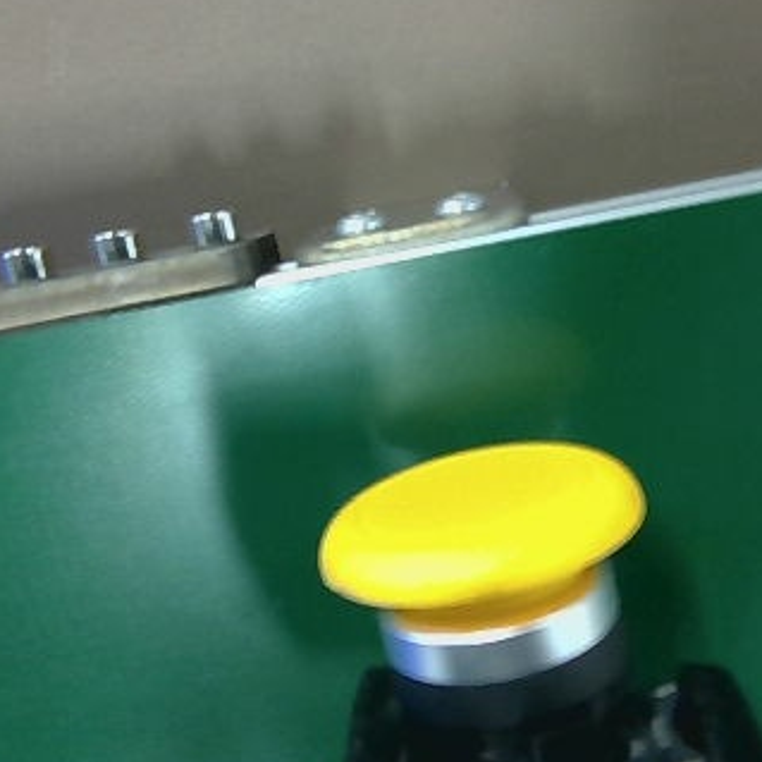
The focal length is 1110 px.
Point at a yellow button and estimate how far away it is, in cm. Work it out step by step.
Position in the image: (478, 533)
Endpoints: (323, 577), (642, 497)
Size in the image = sqrt((642 - 323)^2 + (577 - 497)^2) = 329 px
True size ≈ 4.3 cm
Distance from the camera = focal length * true size / size in the image = 1110 * 4.3 / 329 = 14.5 cm
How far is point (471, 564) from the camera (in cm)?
13.3
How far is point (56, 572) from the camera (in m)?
0.17
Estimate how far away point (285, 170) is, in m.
0.22
